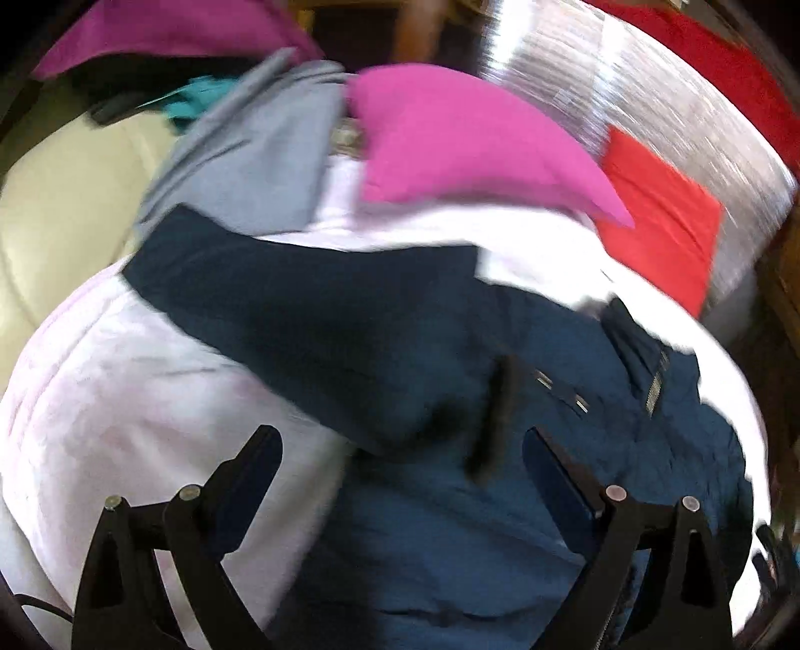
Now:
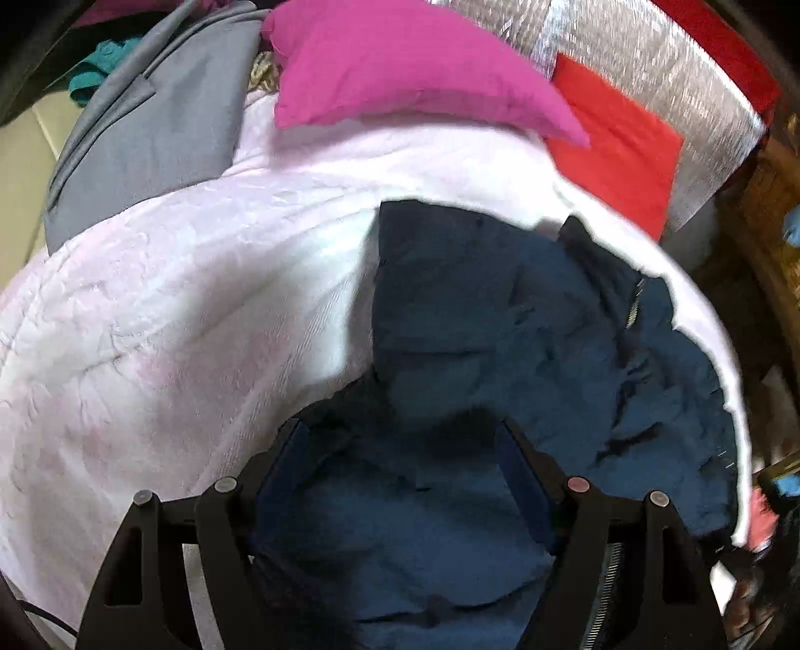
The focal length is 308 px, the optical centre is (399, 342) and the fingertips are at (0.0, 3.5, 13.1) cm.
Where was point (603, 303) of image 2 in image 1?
[631, 377]
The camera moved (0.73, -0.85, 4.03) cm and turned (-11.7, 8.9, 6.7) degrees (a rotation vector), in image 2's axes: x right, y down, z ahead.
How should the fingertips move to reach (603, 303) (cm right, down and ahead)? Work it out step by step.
Match in image 1: (631, 377)
Lens distortion: too large to triangulate
Depth ≈ 24.3 cm
Right of the camera ≈ 19.3 cm
Down from the camera ≈ -3.7 cm
Offset = (right, down, depth) - fingertips = (19.3, -3.7, 24.3) - (0.0, 3.5, 13.1) = (19.3, -7.2, 11.2) cm
Would closing now pinch that exact spot? no
